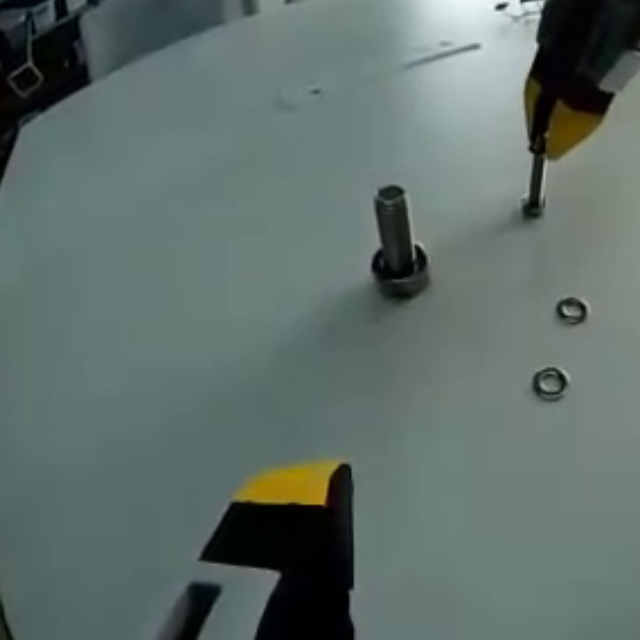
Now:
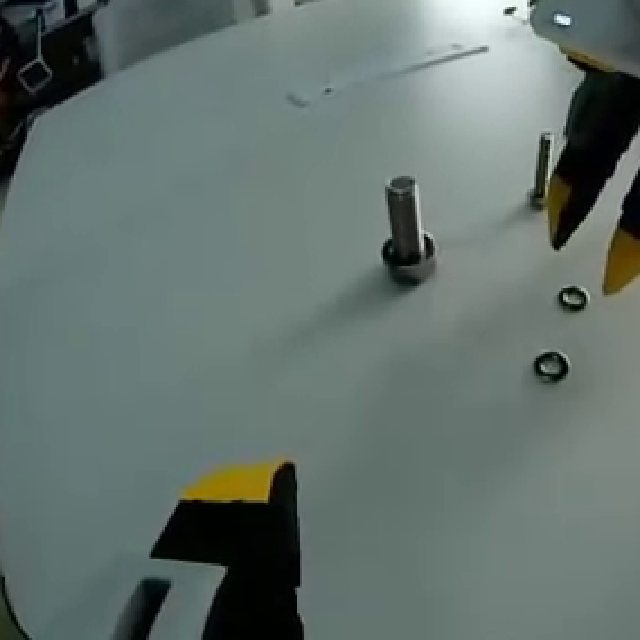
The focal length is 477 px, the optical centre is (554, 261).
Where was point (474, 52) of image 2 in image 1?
[466, 50]
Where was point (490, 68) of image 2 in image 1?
[482, 66]
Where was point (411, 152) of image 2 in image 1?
[401, 155]
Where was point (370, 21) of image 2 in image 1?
[360, 19]
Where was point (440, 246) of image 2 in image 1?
[432, 257]
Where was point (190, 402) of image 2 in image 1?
[180, 424]
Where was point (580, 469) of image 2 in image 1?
[583, 490]
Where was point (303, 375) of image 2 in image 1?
[294, 395]
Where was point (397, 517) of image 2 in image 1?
[396, 543]
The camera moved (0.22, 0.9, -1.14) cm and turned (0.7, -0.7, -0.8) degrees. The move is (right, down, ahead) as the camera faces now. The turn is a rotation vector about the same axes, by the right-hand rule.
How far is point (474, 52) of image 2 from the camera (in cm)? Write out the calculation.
In image 1: (466, 50)
Lens distortion: too large to triangulate
Estimated depth: about 63.2 cm
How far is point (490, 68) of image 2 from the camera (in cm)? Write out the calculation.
In image 1: (482, 66)
Lens distortion: too large to triangulate
Estimated depth: about 58.5 cm
